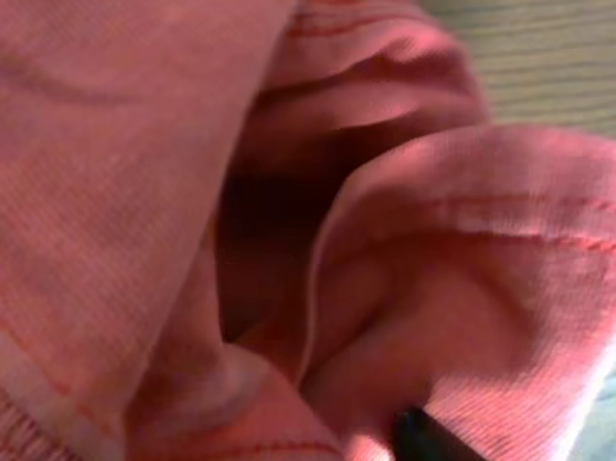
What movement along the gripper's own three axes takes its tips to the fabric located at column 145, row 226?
Shift 0.5 inches left, 1.7 inches up and 0.3 inches back.
